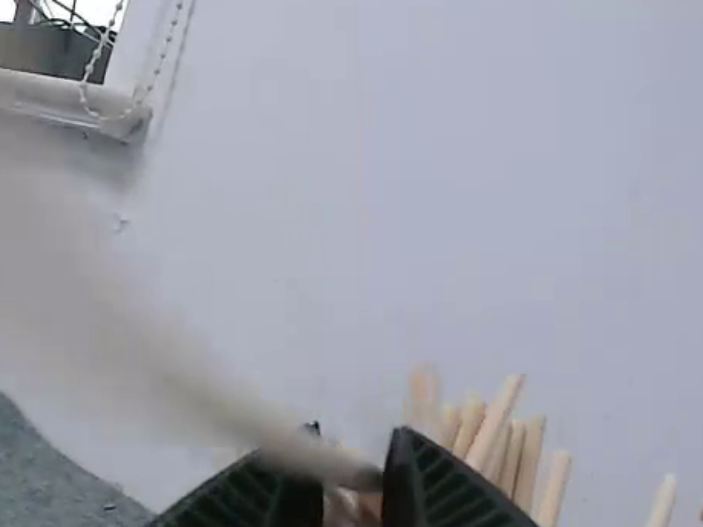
(1) Which one is farther, camera-wise: point [218, 140] or point [542, 39]?
Solution: point [218, 140]
(2) Which one is farther, camera-wise: point [607, 175] or point [210, 225]?
Solution: point [210, 225]
(3) What depth would a depth sensor at the camera report for point [539, 77]? (in centimeters) Just the number.
Solution: 37.1
(4) I want to know how far point [463, 389] is from the camera. (in centimeters) Just the number.
Solution: 37.1
(5) Please compute the straight-line distance between point [539, 77] and point [218, 140]. (in centimeters) Just the number.
Solution: 20.7
(6) Distance of point [523, 71] from the lens? (in centimeters) Just the number.
Solution: 37.5
